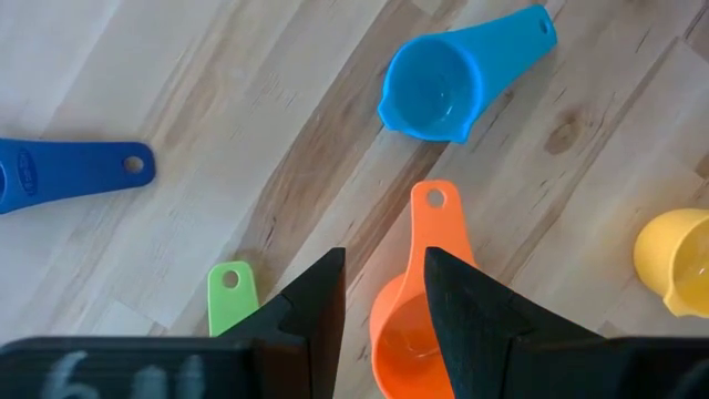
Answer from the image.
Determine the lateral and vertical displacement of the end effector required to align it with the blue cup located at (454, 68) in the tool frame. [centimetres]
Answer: right by 5.0 centimetres, up by 5.8 centimetres
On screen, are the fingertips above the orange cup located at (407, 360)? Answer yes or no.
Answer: yes
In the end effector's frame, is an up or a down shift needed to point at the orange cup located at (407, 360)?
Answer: down
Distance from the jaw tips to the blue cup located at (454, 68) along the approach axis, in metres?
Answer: 0.140 metres
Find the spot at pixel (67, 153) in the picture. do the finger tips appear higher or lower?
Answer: lower
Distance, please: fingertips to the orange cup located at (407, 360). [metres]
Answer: 0.145 metres
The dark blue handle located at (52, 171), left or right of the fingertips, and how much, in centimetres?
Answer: left by 19.3 centimetres
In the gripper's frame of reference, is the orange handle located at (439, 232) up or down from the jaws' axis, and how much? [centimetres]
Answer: down by 3.1 centimetres
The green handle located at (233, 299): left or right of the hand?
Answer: left
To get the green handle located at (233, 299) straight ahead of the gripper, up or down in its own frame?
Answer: down
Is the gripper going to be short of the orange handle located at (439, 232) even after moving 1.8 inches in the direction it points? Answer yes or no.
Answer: yes
